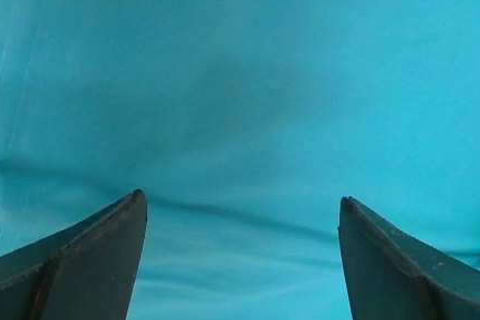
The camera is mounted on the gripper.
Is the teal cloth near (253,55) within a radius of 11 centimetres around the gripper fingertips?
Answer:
Yes.
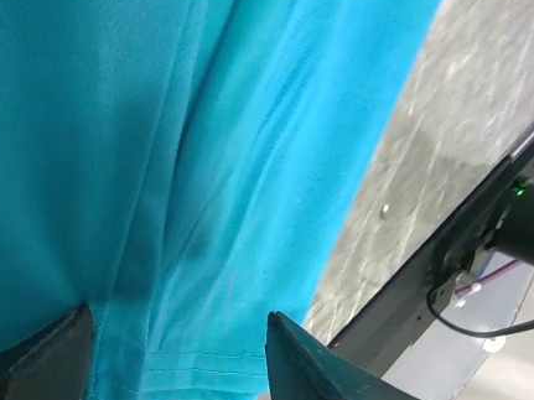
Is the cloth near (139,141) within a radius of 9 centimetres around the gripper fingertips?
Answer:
Yes.
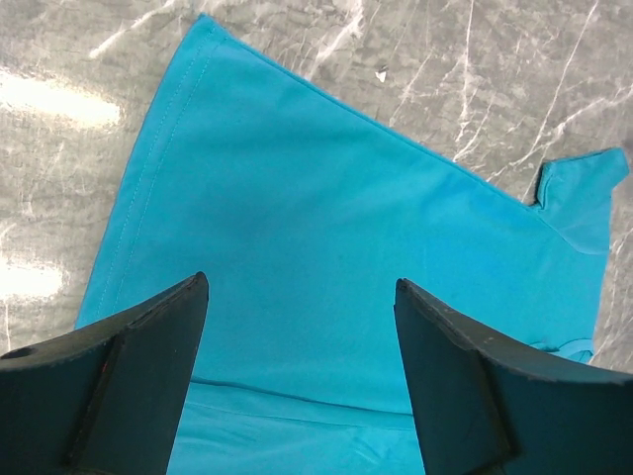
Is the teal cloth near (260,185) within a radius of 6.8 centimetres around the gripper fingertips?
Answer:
No.
